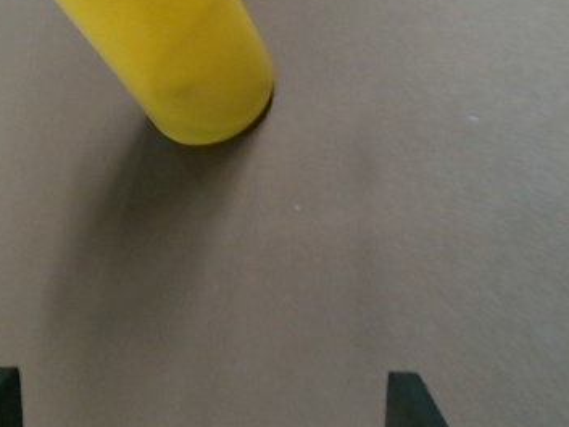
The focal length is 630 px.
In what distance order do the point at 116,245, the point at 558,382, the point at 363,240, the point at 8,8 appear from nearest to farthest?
the point at 558,382, the point at 363,240, the point at 116,245, the point at 8,8

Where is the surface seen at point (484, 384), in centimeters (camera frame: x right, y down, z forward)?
(4.9, 4.2, 16.0)

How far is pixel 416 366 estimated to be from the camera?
0.544 ft

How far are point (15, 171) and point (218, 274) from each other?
99mm

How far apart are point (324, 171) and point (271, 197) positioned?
1.9cm

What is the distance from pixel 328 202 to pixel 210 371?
60 mm

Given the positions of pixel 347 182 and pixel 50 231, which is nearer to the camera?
pixel 347 182

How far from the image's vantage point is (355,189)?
191 millimetres

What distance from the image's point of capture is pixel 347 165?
0.195 meters

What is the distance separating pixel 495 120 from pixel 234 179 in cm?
8.3

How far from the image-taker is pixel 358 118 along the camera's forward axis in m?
0.201

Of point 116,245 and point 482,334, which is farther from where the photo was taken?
point 116,245

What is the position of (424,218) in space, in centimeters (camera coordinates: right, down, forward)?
(4.0, 0.1, 18.2)

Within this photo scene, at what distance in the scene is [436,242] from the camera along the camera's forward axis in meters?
0.178

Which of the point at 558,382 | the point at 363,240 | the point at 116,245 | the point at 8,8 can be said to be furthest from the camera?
the point at 8,8

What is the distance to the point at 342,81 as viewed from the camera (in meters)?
0.209

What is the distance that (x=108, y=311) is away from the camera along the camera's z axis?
0.644 ft

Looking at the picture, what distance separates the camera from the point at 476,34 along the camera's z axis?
20.3cm

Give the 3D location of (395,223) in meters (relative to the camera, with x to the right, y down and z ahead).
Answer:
(0.032, 0.002, 0.183)

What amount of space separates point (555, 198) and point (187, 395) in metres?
0.115

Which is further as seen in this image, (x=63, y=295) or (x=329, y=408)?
(x=63, y=295)

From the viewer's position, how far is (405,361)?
0.167m

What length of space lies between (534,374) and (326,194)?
0.244 feet
